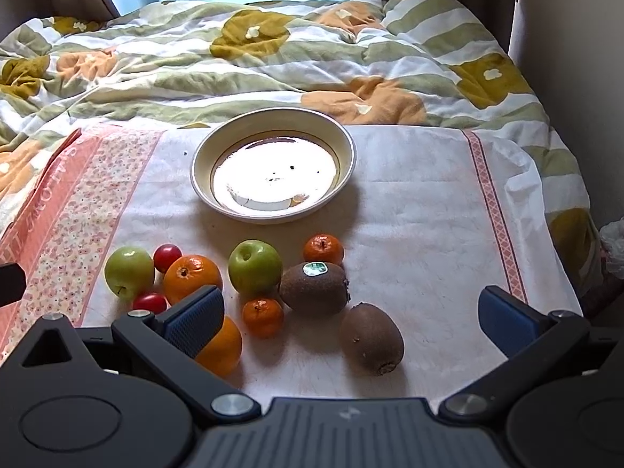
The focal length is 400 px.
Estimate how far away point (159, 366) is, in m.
0.066
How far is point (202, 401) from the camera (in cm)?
5.7
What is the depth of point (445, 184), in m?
0.482
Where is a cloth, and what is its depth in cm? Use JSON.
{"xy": [426, 209], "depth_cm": 45.4}
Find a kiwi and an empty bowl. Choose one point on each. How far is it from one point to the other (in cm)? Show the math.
Kiwi: pixel (371, 337), depth: about 31.0 cm
Empty bowl: pixel (274, 163), depth: about 49.5 cm
Difference across the image: about 19.1 cm
Depth difference = 49.5 - 31.0 = 18.5 cm
Straight-line distance = sqrt(difference across the image^2 + depth difference^2) = sqrt(19.1^2 + 18.5^2) = 26.6 cm
